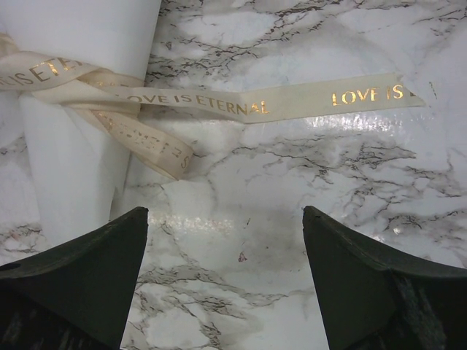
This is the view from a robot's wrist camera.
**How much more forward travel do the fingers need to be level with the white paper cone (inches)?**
2.3 inches

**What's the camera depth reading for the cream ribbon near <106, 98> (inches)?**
7.0 inches

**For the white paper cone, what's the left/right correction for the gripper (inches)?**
4.2 inches left

